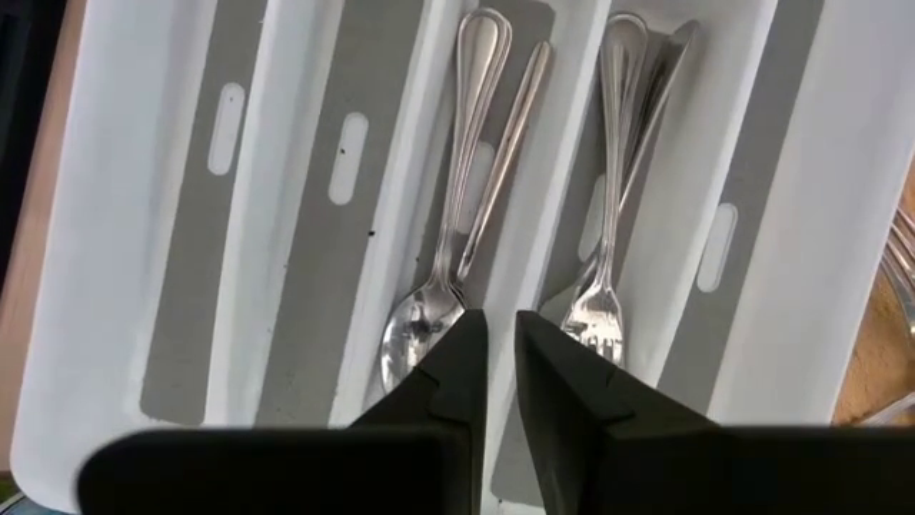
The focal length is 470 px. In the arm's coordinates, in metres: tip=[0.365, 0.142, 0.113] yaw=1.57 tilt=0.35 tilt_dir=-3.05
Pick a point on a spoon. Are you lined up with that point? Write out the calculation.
Spoon: at (426, 314)
Spot straight below the gripper: (485, 294)
Gap right in the image ≈ -0.026 m
Gap up in the image ≈ -0.007 m
Image right, in the arm's axes = (cos(yaw), sin(yaw)) = (cos(1.57), sin(1.57)) = (0.001, 1.000)
Image up, in the arm's axes = (-sin(yaw), cos(yaw)) = (-1.000, 0.001)
Move = gap right × image right + gap up × image up = -0.026 × (0.001, 1.000) + (-0.007) × (-1.000, 0.001) = (0.007, -0.026) m
New position = tip + move = (0.365, 0.142) + (0.007, -0.026) = (0.372, 0.116) m
Length of the move = √(0.007² + (-0.026)²) = 0.027 m
Lined up (within 0.02 m)? 0.027 ≥ 0.02, so no
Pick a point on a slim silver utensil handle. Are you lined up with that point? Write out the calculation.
Slim silver utensil handle: at (509, 145)
Spot straight below the gripper: (485, 294)
Gap right in the image ≈ 0.011 m
Gap up in the image ≈ 0.068 m
Image right, in the arm's axes = (cos(yaw), sin(yaw)) = (cos(1.57), sin(1.57)) = (0.001, 1.000)
Image up, in the arm's axes = (-sin(yaw), cos(yaw)) = (-1.000, 0.001)
Move = gap right × image right + gap up × image up = 0.011 × (0.001, 1.000) + 0.068 × (-1.000, 0.001) = (-0.068, 0.011) m
New position = tip + move = (0.365, 0.142) + (-0.068, 0.011) = (0.297, 0.153) m
Length of the move = √((-0.068)² + 0.011²) = 0.069 m
Lined up (within 0.02 m)? 0.069 ≥ 0.02, so no
